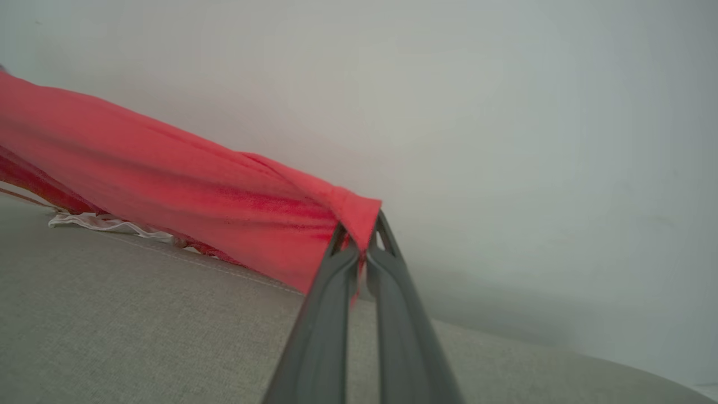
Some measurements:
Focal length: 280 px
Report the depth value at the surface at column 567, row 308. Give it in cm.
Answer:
about 37.1 centimeters
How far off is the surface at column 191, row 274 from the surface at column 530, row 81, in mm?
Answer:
about 335 millimeters
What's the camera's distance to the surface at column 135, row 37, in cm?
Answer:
about 23.9 centimeters
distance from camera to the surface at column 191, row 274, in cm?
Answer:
about 25.9 centimeters
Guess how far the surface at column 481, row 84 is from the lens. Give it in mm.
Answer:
about 212 millimeters
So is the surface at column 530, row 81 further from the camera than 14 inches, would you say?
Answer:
no
